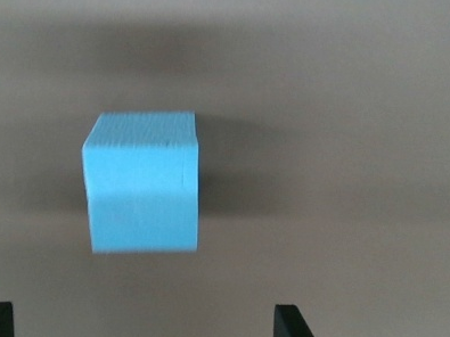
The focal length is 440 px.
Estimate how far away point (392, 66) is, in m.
0.271
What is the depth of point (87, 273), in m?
0.331
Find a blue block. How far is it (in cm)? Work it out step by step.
Pixel: (140, 155)
Edges: (86, 182), (198, 180)
Apparent span = sqrt((198 - 86)^2 + (182 - 180)^2) = 112 px
Real span ≈ 5.6 cm
Depth = focal length * real span / apparent span = 440 * 5.6 / 112 = 22.0 cm
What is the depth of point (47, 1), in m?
0.258
